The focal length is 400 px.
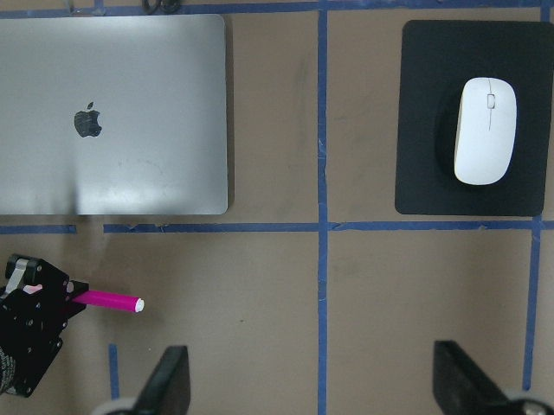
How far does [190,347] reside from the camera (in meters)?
0.47

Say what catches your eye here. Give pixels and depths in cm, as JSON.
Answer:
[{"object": "mouse", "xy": [486, 129], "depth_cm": 41.0}]

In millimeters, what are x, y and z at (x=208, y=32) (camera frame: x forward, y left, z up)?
(425, 75, 185)

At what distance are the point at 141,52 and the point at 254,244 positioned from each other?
0.24 metres

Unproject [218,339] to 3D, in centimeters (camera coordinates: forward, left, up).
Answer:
(46.8, 7.0, -15.3)

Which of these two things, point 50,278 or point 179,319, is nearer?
point 50,278

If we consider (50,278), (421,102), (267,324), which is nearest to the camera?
(50,278)

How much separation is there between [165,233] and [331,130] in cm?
21.9

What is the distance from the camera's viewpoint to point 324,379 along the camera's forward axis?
0.47 m

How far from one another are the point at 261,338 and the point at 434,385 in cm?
34.1

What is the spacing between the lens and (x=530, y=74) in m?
0.43

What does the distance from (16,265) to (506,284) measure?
1.617ft

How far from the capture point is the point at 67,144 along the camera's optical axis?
1.445 ft

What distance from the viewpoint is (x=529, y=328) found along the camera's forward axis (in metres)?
0.46

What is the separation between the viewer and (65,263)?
0.46 m

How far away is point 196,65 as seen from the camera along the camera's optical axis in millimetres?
429

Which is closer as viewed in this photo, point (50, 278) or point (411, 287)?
point (50, 278)

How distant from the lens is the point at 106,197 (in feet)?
1.46
